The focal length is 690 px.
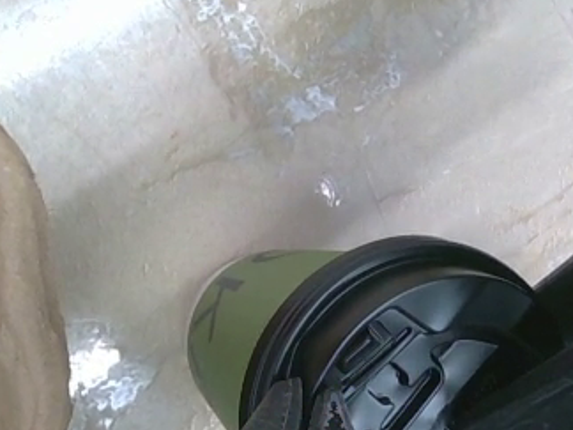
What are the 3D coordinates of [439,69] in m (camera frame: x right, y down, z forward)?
(0.065, -0.061, 0.296)

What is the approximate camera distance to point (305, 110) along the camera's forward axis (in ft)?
0.888

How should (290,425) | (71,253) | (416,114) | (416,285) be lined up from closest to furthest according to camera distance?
(290,425), (416,285), (71,253), (416,114)

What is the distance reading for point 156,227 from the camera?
0.817 ft

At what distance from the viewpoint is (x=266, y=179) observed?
26.5cm

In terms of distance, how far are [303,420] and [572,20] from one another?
0.276 meters

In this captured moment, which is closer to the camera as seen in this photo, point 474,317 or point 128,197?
point 474,317

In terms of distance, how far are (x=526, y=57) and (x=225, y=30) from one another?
0.472 ft

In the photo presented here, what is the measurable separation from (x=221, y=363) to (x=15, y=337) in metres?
0.058

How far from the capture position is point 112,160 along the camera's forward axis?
242mm

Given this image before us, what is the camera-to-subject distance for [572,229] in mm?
334

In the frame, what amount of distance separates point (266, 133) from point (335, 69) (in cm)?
3.9

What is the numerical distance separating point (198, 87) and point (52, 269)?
10.8cm

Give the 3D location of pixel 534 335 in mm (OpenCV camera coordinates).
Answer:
(62, 30, 167)

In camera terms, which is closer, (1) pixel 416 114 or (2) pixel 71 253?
(2) pixel 71 253

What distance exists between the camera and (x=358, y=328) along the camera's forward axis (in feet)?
0.479

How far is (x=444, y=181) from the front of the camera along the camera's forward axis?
300 millimetres

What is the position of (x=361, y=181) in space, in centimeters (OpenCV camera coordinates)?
(3.1, -1.3, 28.3)

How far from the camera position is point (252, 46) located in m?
0.261

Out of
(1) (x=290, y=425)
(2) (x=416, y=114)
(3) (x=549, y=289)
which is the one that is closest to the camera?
(1) (x=290, y=425)

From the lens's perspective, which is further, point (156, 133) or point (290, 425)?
point (156, 133)

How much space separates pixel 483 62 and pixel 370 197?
0.270 feet

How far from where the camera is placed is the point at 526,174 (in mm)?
319
